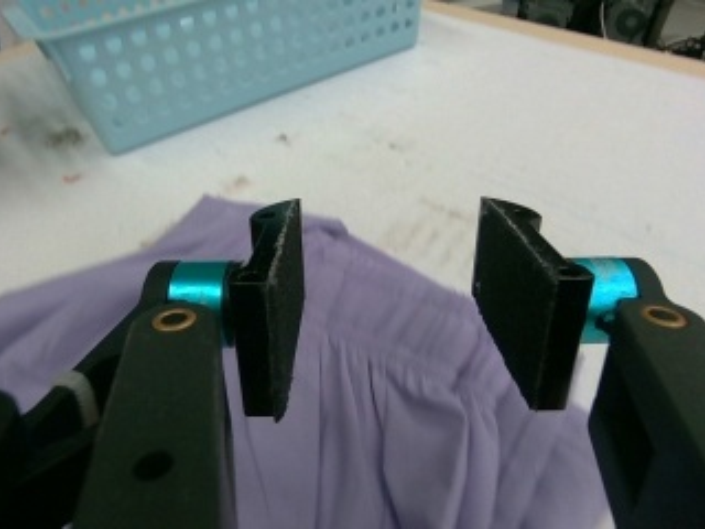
What distance separates the surface at <78, 144> from the camera in cm? Round it.
~33 cm.
Figure out whether the surface at <375, 42> or the surface at <701, 148> is nearer the camera.
The surface at <701, 148>.
Is the camera closer to the surface at <322, 117> than to the surface at <538, 31>? Return a boolean.
True
